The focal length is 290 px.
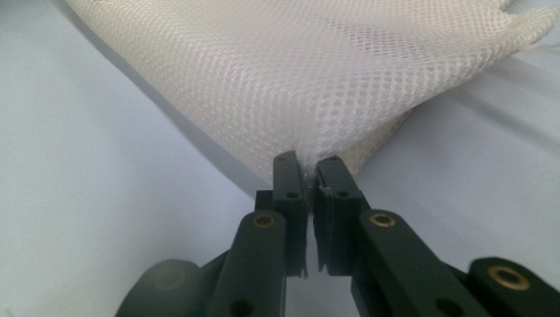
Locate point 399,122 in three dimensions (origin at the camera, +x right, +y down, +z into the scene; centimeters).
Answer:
(6.2, -1.9, 14.9)

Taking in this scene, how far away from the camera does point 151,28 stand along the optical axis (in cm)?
15.7

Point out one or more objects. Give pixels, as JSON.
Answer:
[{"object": "fine white mesh", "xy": [317, 73]}]

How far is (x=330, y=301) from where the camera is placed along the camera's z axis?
0.370ft

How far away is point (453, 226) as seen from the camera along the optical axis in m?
0.12

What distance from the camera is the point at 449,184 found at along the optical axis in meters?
0.13

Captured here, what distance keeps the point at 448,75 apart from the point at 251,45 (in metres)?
0.09

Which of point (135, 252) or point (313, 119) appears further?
point (135, 252)

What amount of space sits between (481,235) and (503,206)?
19mm

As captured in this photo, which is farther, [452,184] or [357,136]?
[452,184]

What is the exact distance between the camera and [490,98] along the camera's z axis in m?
0.16

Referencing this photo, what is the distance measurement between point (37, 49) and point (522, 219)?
0.30 metres

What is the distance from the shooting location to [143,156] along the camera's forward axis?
0.494ft

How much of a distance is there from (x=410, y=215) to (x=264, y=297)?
101mm

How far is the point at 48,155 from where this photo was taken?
154 mm

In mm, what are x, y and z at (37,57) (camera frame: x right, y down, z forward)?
(-166, -69, 195)

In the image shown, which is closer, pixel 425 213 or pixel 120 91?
pixel 425 213

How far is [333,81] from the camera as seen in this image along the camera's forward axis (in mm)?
104
